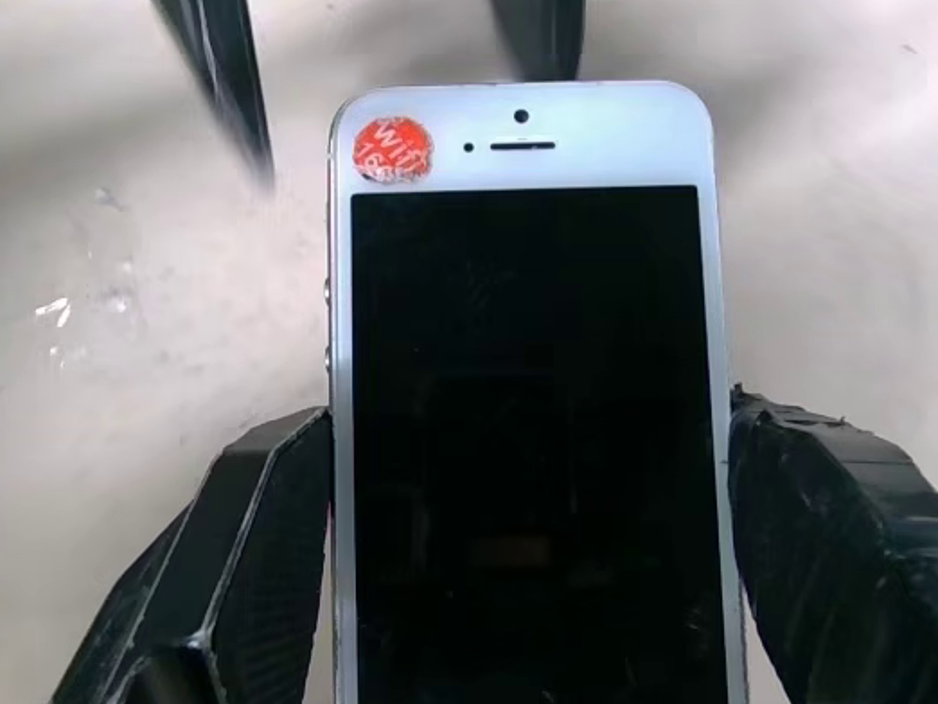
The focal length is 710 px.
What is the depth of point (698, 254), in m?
0.102
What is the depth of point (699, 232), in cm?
10.3
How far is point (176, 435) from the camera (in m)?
0.174
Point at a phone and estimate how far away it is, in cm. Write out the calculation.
Pixel: (523, 480)
Edge pixels: (335, 449), (728, 439)
Size in pixels = √((728 - 335)² + (449 - 439)²) = 393 px
True size ≈ 5.3 cm
Depth = focal length · true size / size in pixels = 710 · 5.3 / 393 = 9.6 cm
